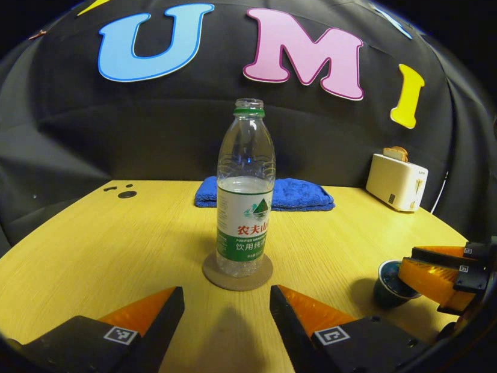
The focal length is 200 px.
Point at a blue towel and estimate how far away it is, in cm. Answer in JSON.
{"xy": [298, 194], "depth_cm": 46.4}
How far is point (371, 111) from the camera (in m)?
0.435
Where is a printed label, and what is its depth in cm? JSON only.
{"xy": [242, 206], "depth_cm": 18.3}
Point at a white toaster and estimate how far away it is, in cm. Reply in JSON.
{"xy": [398, 176], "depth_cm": 43.1}
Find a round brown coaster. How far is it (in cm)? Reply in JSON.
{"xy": [226, 281], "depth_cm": 21.5}
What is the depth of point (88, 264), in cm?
21.7
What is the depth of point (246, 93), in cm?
41.1
